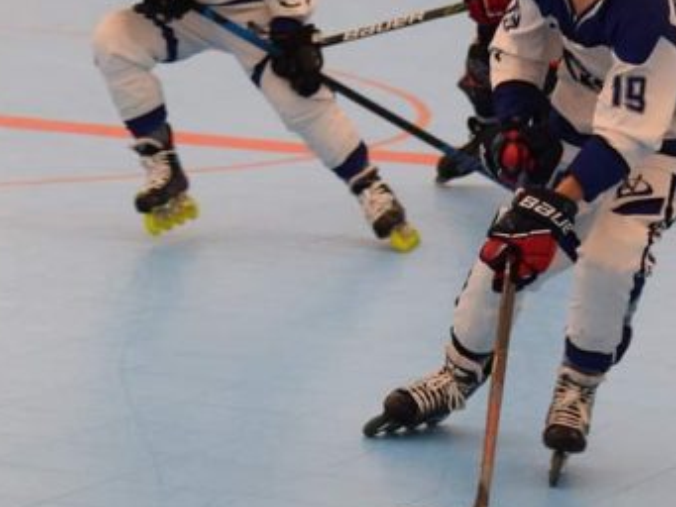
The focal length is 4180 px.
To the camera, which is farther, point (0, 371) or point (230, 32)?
point (230, 32)

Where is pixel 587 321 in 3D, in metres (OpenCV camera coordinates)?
(0.54, 0.15, 9.11)

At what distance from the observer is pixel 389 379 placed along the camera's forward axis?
10436mm

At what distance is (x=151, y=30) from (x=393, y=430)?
3.72m

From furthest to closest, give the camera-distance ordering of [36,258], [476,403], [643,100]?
[36,258]
[476,403]
[643,100]

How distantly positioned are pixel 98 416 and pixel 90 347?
108cm

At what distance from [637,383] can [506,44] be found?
4.71 ft

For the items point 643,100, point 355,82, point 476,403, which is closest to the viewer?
point 643,100

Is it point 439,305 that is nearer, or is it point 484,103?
point 439,305

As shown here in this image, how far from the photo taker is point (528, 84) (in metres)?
9.19

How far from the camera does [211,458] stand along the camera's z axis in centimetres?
923

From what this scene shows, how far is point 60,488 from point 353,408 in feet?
4.32

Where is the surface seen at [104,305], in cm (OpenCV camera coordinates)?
(-64, 14, 1155)

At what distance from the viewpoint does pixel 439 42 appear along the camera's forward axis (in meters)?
19.7

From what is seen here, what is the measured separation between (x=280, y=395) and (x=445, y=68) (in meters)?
8.29

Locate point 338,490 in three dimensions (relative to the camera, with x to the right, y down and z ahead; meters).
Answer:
(0.00, 0.50, 8.88)

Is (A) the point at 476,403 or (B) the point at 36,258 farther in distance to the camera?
(B) the point at 36,258

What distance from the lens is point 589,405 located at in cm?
926

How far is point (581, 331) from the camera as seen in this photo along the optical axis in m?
9.16

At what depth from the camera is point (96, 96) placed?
17074 mm

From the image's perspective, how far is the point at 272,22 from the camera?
1285cm

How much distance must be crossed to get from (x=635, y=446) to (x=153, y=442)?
109cm

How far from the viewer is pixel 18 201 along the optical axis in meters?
13.7
